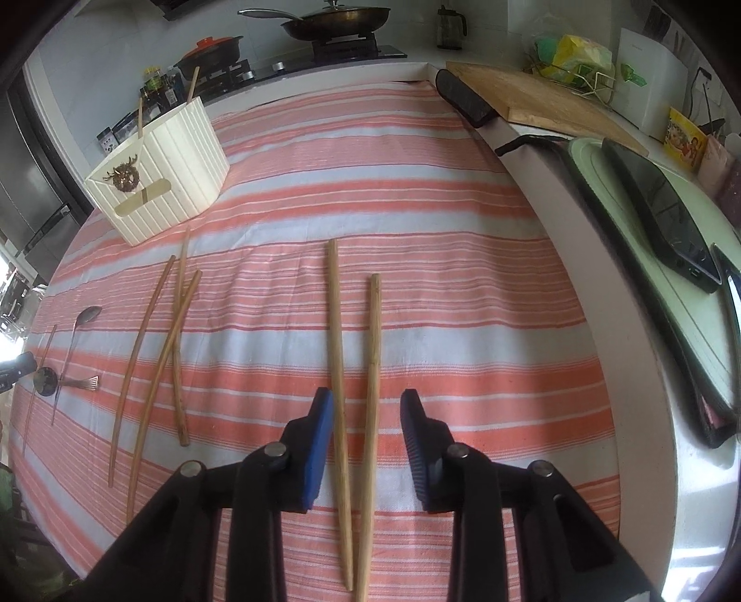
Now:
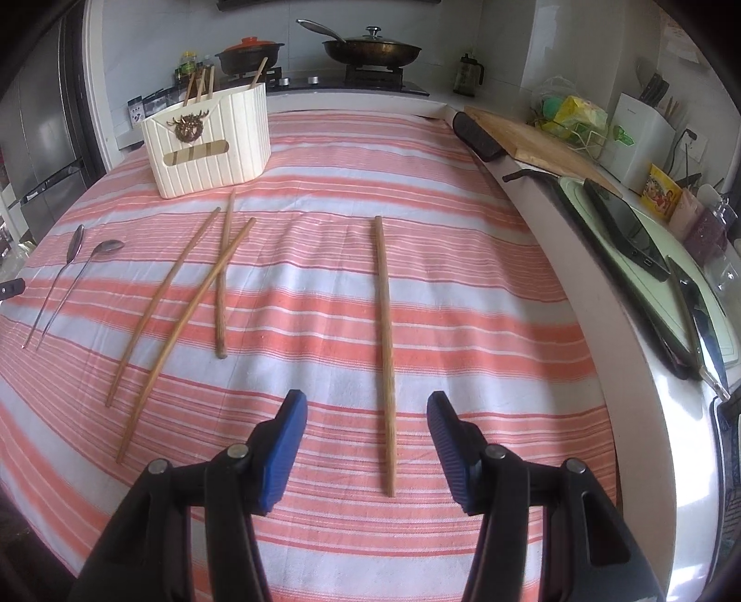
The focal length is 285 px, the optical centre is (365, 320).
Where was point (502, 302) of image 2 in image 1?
[496, 347]
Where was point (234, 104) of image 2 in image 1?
[159, 139]
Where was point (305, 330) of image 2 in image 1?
[252, 416]
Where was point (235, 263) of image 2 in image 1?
[187, 329]
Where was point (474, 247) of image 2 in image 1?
[461, 261]
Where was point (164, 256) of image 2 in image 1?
[130, 325]
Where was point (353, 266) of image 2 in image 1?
[302, 320]
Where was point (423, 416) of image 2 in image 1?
[379, 513]
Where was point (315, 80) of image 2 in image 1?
[280, 66]
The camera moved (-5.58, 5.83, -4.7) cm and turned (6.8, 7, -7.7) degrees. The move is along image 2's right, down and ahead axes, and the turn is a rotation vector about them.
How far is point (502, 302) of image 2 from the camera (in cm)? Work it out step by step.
Match in image 1: (496, 347)
Lens distortion: too large to triangulate
Depth: about 21.3 cm
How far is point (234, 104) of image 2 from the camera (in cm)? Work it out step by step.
Match in image 1: (159, 139)
Lens distortion: too large to triangulate
Depth: about 22.9 cm
